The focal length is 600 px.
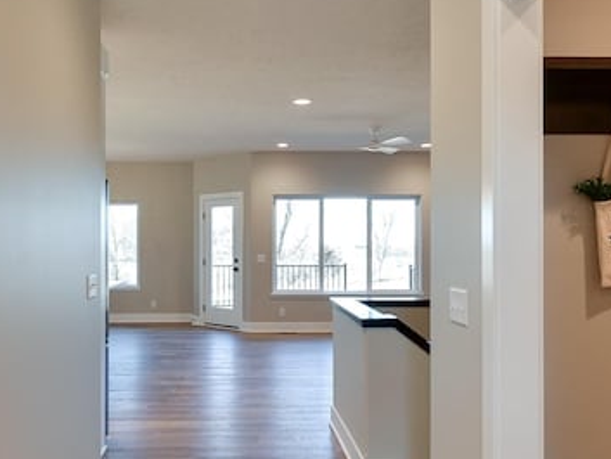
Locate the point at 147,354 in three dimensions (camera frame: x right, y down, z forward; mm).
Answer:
(-2009, 1586, 7381)

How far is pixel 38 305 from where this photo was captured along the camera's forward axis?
217 cm

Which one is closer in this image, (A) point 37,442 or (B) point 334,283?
(A) point 37,442

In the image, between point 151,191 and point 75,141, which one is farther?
point 151,191

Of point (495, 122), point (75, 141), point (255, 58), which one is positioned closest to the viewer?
point (495, 122)

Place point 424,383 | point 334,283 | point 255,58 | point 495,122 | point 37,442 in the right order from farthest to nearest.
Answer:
point 334,283, point 255,58, point 424,383, point 37,442, point 495,122

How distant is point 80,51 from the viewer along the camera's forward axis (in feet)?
9.17

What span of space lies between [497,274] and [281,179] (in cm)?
783

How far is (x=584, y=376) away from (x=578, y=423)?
166 millimetres

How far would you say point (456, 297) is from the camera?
211cm

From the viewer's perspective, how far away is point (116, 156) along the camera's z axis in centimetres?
973

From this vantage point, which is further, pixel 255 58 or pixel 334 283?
pixel 334 283

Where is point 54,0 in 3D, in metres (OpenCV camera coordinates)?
(-1.02, -0.93, 2.41)

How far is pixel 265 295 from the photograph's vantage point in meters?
9.45

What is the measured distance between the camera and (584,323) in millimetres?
2184

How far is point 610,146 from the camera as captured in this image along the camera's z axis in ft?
7.24

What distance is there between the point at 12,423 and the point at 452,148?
180 centimetres

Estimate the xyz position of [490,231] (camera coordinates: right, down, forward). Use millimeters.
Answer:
(541, 8, 1816)

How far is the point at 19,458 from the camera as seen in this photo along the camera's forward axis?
6.43 feet

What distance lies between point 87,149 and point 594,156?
7.34 feet

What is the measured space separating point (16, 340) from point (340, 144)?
24.1 feet

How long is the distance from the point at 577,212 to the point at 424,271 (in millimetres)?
7565

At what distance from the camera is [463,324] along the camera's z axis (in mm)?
2039
